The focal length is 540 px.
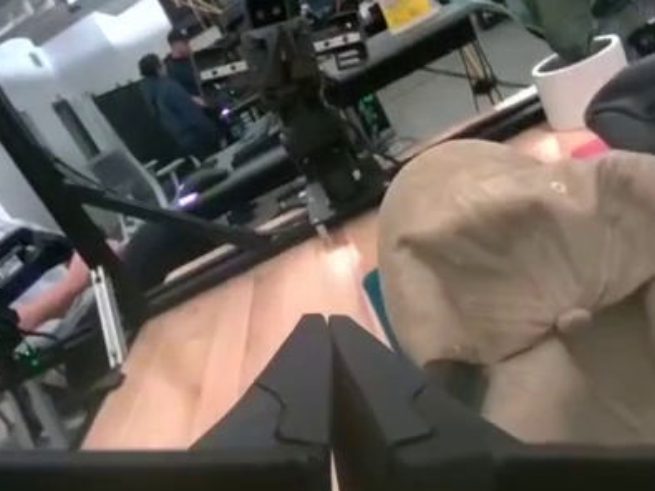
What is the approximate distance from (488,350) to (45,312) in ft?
2.610

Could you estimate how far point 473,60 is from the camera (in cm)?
139.2

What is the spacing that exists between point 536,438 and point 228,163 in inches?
43.44

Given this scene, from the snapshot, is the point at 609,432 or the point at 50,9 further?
the point at 50,9

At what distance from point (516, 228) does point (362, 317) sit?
24.2 centimetres

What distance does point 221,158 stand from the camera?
4.474 ft

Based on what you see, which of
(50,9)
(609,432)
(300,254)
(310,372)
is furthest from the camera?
(50,9)

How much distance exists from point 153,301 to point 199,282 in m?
0.093

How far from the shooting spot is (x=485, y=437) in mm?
63

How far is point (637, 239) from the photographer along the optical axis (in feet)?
0.921

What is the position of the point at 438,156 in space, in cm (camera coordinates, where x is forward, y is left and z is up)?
(37.3, -7.4, 6.0)

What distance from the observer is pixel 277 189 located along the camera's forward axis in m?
1.106

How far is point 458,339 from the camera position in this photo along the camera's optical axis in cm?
29.4

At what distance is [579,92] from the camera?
636 mm

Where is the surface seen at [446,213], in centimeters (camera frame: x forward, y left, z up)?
(31.7, -6.8, 1.9)

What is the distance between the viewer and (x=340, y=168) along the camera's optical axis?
0.752 m

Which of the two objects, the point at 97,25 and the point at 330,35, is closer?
the point at 330,35

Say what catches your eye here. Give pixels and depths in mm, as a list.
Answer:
- beige hats (546, 261): 288 mm
